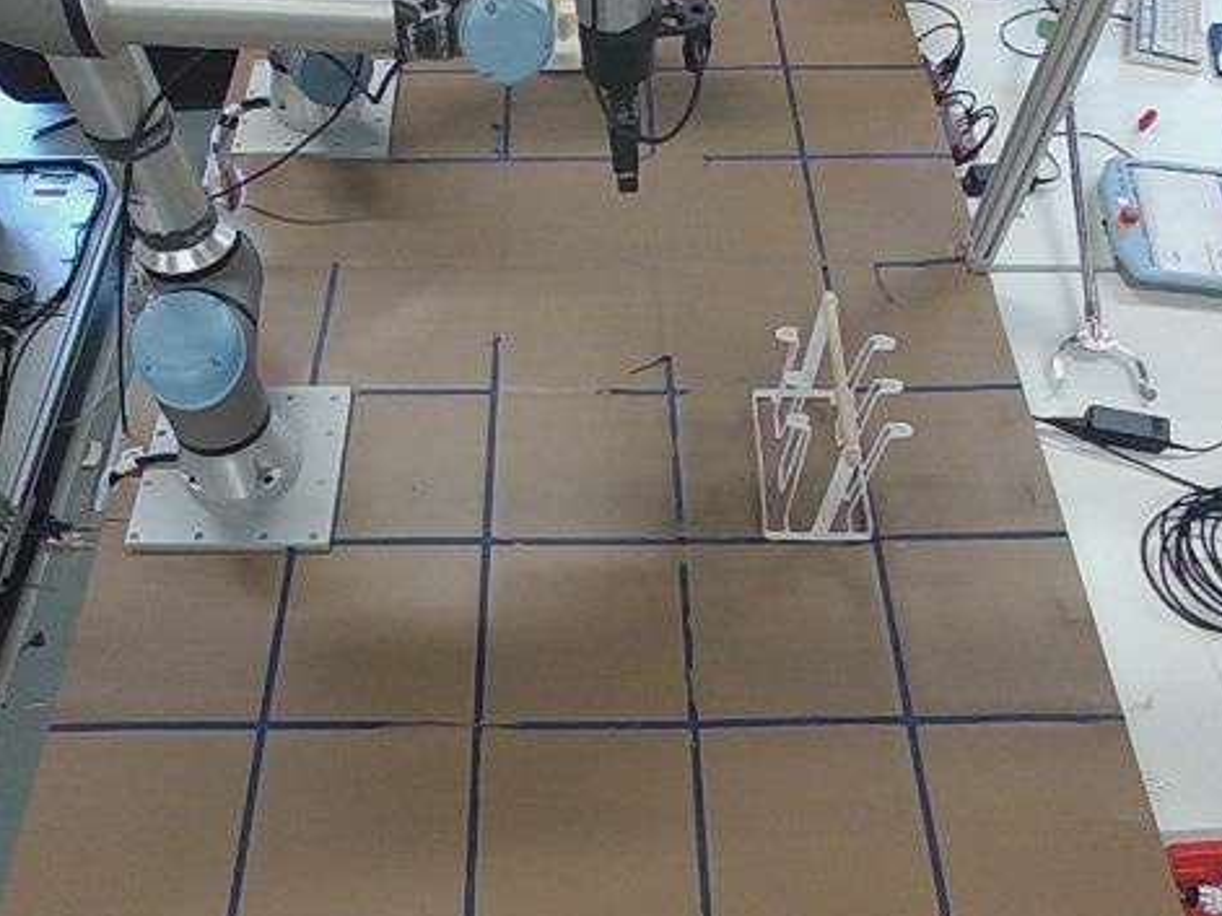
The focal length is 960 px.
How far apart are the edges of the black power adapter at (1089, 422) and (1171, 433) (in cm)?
11.4
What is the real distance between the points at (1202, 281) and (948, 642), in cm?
81.4
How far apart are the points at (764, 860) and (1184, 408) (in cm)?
94.2
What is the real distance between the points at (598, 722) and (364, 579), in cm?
33.4
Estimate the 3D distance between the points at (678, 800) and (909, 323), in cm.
77.6
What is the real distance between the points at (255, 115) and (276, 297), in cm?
40.5
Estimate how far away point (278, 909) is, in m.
0.967
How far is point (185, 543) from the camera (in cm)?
118.0
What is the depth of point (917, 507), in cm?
119.4
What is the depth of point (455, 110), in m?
1.604
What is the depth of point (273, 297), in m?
1.388
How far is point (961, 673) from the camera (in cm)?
108.6
